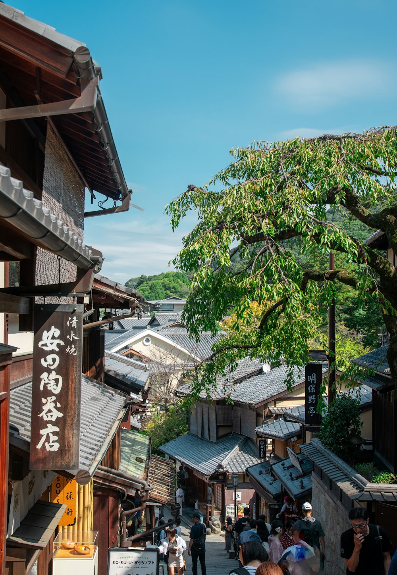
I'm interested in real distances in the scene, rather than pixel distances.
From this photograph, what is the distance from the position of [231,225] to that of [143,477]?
24.5ft

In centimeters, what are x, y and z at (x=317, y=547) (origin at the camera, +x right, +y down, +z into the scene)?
(218, 476, 903)

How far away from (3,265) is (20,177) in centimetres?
116

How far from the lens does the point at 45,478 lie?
6934mm

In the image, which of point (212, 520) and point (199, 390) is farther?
point (212, 520)

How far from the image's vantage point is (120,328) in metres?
77.7

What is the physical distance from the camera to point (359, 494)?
356 inches

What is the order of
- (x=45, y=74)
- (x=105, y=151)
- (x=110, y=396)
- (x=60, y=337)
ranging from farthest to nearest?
(x=110, y=396) → (x=105, y=151) → (x=45, y=74) → (x=60, y=337)

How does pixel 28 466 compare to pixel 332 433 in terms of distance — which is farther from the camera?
pixel 332 433

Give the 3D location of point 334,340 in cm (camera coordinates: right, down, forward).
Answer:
(331, 129, 1201)

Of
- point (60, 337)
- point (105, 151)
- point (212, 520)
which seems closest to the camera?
point (60, 337)

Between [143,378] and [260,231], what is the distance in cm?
885

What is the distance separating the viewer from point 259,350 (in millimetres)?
12680

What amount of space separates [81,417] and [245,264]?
217 inches

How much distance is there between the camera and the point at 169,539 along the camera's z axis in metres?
12.6

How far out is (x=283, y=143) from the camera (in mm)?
10953

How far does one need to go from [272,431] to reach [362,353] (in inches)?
561

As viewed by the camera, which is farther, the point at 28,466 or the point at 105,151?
the point at 105,151

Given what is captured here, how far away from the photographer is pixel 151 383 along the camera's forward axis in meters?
35.4

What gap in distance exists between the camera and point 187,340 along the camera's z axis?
55.6 meters

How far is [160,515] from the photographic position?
22672 millimetres

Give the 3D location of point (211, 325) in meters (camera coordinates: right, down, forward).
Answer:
(0.29, 0.87, 11.23)

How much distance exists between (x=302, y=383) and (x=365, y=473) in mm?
13829
